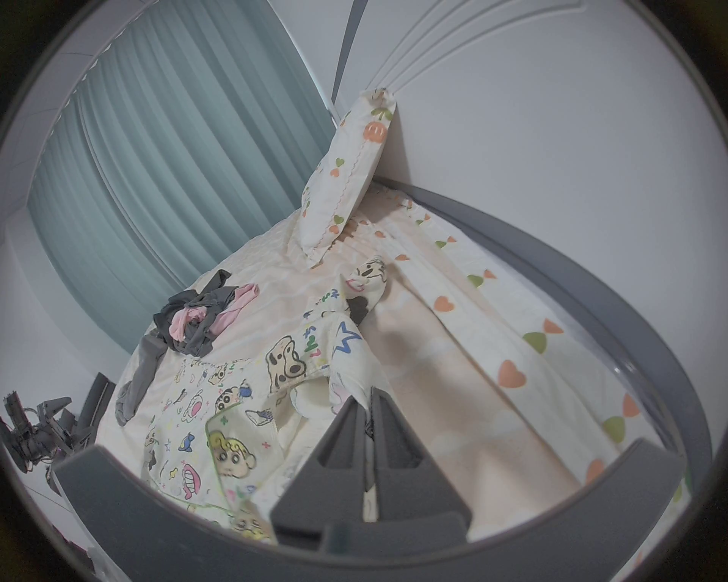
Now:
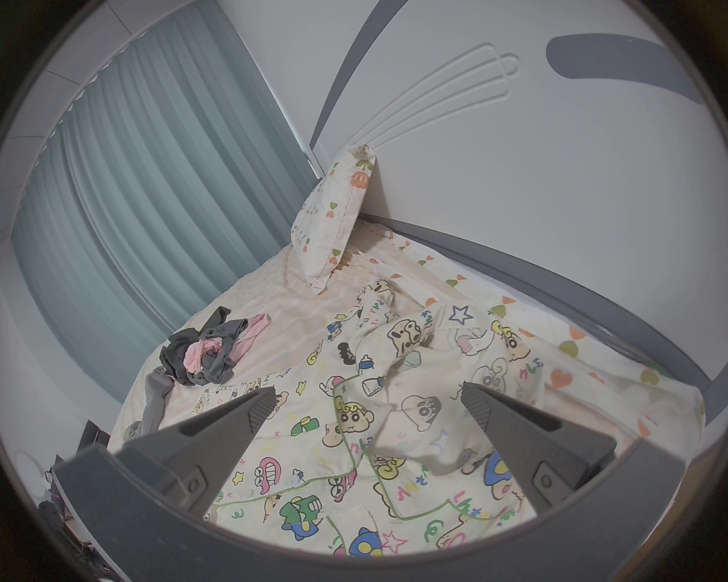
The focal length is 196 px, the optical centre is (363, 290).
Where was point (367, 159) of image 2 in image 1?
[385, 107]
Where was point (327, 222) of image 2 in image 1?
[331, 183]
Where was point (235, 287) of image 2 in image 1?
[243, 248]
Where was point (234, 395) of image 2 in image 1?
[204, 375]
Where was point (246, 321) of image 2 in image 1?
[235, 290]
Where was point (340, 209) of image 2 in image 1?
[347, 167]
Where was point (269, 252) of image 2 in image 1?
[283, 214]
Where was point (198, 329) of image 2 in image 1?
[199, 291]
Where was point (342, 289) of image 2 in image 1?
[337, 265]
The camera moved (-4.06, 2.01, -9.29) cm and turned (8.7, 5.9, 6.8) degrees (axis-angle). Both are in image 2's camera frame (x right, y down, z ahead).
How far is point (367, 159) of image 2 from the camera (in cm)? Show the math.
Same point in image 1: (385, 107)
Lens distortion: too large to triangulate
Depth by eye ~ 44.3 cm
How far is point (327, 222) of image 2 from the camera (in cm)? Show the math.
Same point in image 1: (331, 183)
Lens distortion: too large to triangulate
Depth by eye ~ 50.4 cm
